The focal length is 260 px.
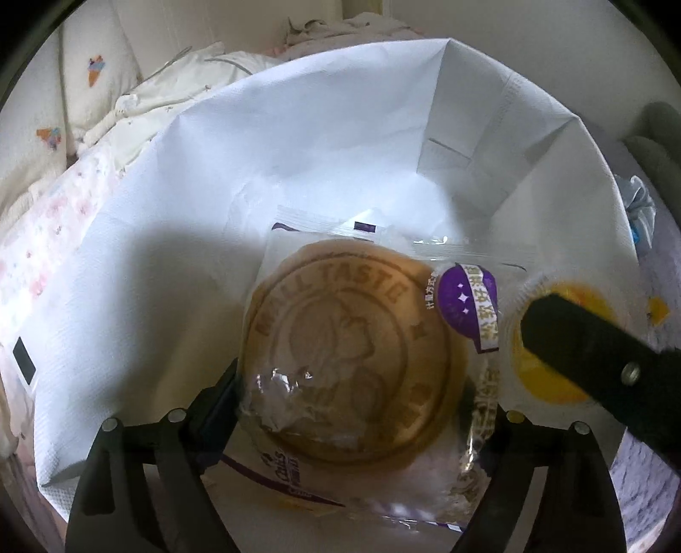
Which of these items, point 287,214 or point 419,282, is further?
point 287,214

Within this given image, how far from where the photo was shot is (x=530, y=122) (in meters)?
0.121

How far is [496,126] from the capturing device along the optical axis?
0.485 ft

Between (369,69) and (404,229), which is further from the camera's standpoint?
(404,229)

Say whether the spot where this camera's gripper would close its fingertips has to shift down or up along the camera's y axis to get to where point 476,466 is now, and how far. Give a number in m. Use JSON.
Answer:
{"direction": "down", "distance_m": 0.022}

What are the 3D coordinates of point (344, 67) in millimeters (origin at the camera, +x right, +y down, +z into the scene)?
(2, -135, 116)

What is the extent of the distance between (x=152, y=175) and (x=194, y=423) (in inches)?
4.68

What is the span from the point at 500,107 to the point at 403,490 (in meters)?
0.227

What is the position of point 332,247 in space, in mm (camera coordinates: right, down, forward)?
(-4, -16, 95)

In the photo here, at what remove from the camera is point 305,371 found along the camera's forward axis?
0.081 metres

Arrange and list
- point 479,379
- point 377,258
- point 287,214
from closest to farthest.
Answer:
1. point 479,379
2. point 377,258
3. point 287,214

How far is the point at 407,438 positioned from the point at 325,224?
0.178 meters

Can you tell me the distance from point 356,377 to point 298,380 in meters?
0.019

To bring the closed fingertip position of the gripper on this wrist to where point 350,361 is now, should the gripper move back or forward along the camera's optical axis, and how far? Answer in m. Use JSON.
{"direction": "back", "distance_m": 0.051}

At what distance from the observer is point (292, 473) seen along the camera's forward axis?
0.075 meters

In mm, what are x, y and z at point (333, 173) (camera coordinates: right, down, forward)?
(-7, -91, 190)

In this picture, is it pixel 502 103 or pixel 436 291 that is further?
pixel 502 103

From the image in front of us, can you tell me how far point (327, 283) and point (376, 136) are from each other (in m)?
0.151

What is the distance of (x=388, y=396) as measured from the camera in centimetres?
7.4

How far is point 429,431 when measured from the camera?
0.227ft

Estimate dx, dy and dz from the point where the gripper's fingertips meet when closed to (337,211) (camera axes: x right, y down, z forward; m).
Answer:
(-0.004, -0.102, 0.086)

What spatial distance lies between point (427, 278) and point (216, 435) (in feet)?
0.297

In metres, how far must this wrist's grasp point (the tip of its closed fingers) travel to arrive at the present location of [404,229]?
0.154

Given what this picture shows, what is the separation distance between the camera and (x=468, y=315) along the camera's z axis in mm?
76

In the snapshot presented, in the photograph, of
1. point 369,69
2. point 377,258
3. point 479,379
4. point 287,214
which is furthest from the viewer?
point 287,214

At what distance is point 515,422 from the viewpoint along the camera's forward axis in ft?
0.217

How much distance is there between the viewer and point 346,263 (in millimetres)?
90
